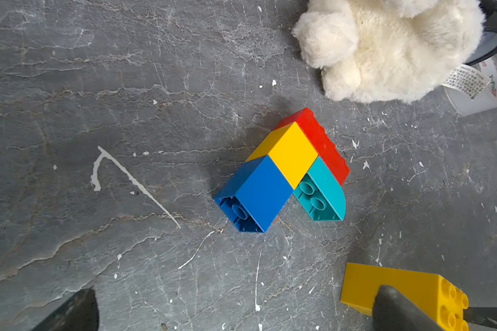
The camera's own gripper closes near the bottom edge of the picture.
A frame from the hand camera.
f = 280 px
Question: Compute the distance along the gripper's forward axis from the finger tips to the yellow brick near (432, 293).
(a) 143 millimeters (b) 67 millimeters
Answer: b

Question: I need to line up with the yellow brick near (432, 293). How far sideways?
(a) left 133 millimeters (b) right 133 millimeters
Answer: b

